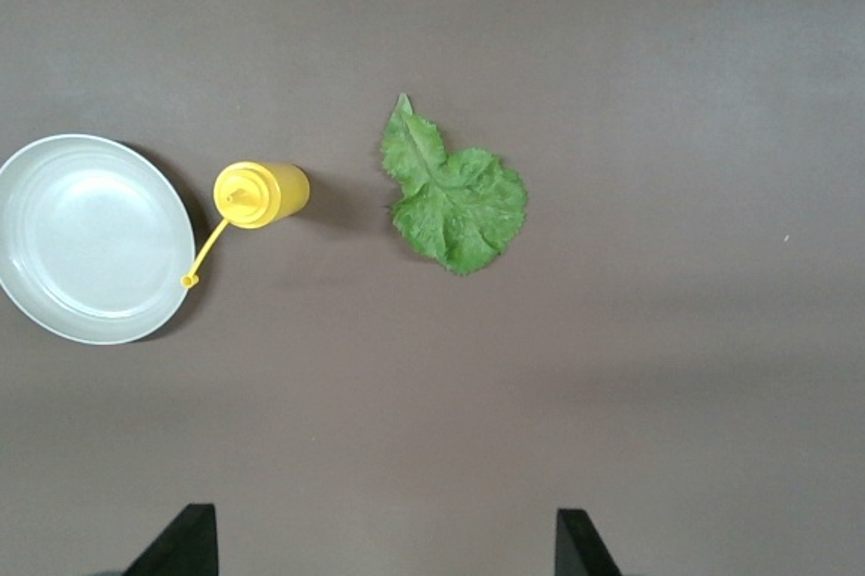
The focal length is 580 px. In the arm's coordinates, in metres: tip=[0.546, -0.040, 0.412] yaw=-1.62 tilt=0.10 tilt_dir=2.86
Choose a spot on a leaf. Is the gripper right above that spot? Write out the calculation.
Leaf: pixel (460, 211)
Spot straight below the gripper: (423, 284)
Error right in the picture ≈ 0.037 m
Error up in the picture ≈ 0.072 m
Picture right, in the arm's axes = (cos(yaw), sin(yaw)) = (cos(-1.62), sin(-1.62)) = (-0.049, -0.999)
Picture up, in the arm's axes = (-sin(yaw), cos(yaw)) = (0.999, -0.049)
Move = error right × picture right + error up × picture up = 0.037 × (-0.049, -0.999) + 0.072 × (0.999, -0.049) = (0.070, -0.040) m
Target = tip + move = (0.546, -0.040) + (0.070, -0.040) = (0.616, -0.080) m
Distance to move = √(0.070² + (-0.040)²) = 0.081 m
Lined up (within 0.02 m)? 0.081 ≥ 0.02, so no
